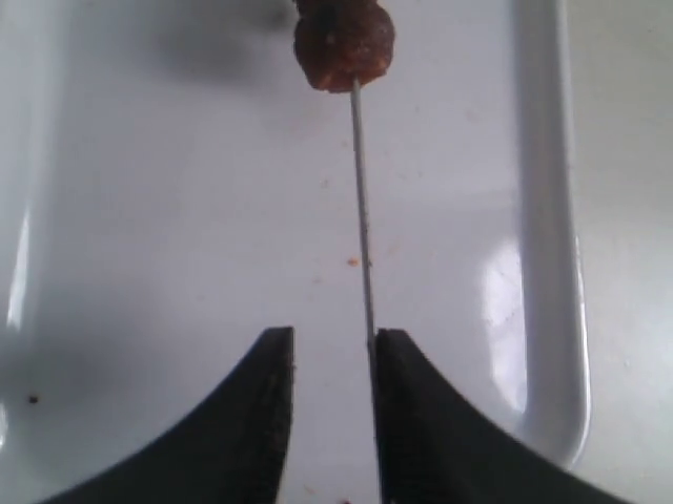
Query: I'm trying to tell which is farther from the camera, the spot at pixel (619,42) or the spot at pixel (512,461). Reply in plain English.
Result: As for the spot at pixel (619,42) and the spot at pixel (512,461), the farther away is the spot at pixel (619,42).
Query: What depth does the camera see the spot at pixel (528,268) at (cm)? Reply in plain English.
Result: Along the camera's viewing axis, the spot at pixel (528,268) is 19.4 cm out.
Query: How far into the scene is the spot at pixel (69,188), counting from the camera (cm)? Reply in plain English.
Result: The z-distance from the camera to the spot at pixel (69,188) is 13.5 cm.
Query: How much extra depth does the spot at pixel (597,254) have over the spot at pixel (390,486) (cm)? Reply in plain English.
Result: The spot at pixel (597,254) is more remote from the camera than the spot at pixel (390,486) by 11.2 cm.
